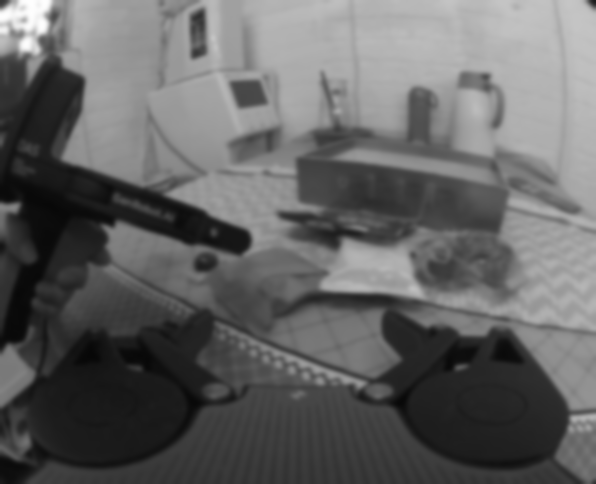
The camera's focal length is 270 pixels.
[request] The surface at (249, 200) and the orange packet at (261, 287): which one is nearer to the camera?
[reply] the orange packet at (261, 287)
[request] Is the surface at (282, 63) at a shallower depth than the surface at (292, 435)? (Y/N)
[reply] N
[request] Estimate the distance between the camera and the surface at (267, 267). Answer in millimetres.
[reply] roughly 210 millimeters
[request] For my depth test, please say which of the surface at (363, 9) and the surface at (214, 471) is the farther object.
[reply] the surface at (363, 9)
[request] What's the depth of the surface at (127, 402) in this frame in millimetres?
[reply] roughly 45 millimeters
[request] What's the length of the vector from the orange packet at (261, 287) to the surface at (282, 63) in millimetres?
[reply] roughly 890 millimeters
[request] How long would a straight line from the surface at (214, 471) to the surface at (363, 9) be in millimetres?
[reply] roughly 964 millimeters
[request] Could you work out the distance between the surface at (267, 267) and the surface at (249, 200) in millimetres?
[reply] roughly 238 millimeters
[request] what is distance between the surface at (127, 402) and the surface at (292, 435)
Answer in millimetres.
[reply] roughly 36 millimeters
